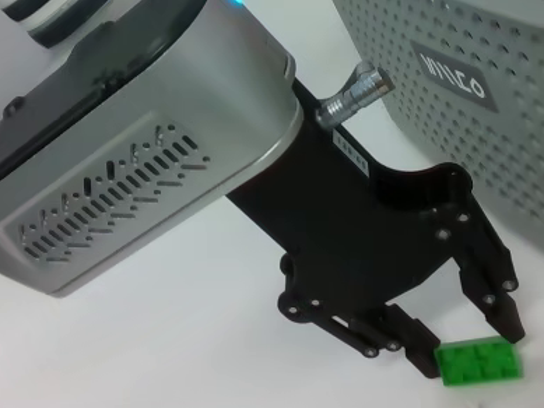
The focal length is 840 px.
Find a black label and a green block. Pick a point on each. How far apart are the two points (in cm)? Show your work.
Black label: pixel (460, 77), depth ≈ 34.7 cm
Green block: pixel (473, 362), depth ≈ 35.2 cm
Difference across the image ≈ 11.8 cm
Depth difference = 35.2 - 34.7 = 0.5 cm
Straight-line distance = √(difference across the image² + depth difference²) = √(11.8² + 0.5²) = 11.8 cm
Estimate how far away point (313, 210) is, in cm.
28.1
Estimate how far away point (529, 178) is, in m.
0.345
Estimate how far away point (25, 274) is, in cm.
26.2
